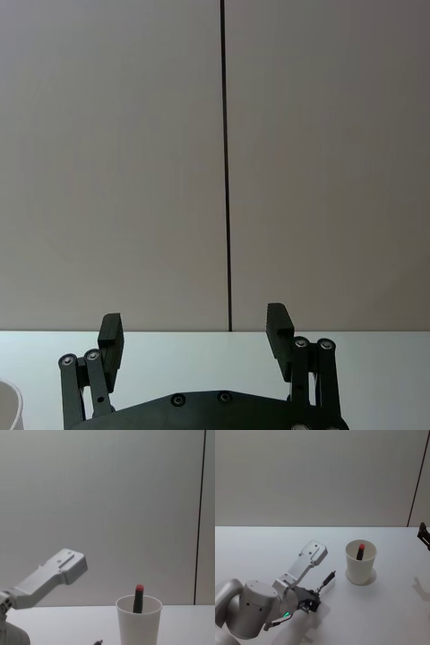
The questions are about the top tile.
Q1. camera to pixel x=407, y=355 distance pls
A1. 44.9 cm

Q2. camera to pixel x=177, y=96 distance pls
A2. 38.6 cm

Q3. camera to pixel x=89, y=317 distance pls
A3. 49.5 cm

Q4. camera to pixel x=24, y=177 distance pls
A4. 42.2 cm

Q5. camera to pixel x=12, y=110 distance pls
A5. 39.3 cm

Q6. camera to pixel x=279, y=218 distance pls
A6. 43.6 cm

